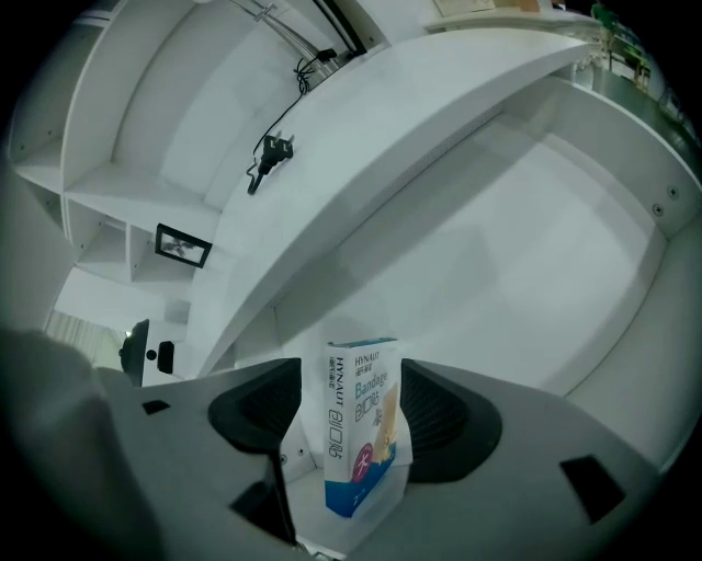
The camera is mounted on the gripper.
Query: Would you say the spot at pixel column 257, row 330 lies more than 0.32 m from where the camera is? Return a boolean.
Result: false
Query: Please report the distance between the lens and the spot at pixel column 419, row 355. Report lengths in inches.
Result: 5.6
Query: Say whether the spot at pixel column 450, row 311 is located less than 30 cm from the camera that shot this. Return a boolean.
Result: true
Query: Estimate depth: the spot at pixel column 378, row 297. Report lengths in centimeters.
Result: 18.3
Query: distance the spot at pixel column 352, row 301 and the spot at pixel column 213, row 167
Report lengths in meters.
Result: 0.642
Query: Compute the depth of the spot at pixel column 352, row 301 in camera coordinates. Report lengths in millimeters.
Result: 202
